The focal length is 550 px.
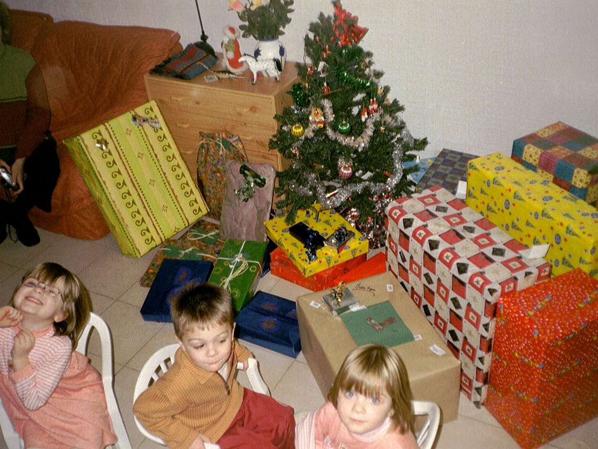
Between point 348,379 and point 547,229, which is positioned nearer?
point 348,379

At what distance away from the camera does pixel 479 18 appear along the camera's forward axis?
9.76 feet

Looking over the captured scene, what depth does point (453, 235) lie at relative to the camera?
2435 millimetres

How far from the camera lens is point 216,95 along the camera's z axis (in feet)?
11.3

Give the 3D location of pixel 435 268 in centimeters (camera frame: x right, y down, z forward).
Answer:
(61, 19, 242)

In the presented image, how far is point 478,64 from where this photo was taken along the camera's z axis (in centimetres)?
310

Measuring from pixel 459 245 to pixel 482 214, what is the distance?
1.22ft

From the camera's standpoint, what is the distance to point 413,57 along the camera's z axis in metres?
3.28

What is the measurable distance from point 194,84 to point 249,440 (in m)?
2.30

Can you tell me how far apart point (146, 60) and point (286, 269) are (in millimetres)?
1757

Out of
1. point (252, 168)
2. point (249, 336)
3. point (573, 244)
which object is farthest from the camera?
point (252, 168)

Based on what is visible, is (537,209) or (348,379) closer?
(348,379)

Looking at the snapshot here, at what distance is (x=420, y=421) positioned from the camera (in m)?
2.32

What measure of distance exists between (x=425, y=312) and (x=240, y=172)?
4.85 ft

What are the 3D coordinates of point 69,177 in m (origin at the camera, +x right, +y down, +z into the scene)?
(-1.52, -0.31, 3.64)

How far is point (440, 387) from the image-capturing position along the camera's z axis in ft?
7.46

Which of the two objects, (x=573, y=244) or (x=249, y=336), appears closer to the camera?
(x=573, y=244)

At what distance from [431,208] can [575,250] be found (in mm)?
670

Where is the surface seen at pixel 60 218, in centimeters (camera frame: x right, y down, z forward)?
(-166, -4, 384)

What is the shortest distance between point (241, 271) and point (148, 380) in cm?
127

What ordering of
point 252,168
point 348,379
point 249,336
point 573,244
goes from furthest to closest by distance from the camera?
point 252,168 > point 249,336 > point 573,244 > point 348,379

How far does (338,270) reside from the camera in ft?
10.3

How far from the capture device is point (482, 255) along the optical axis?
2.31 m
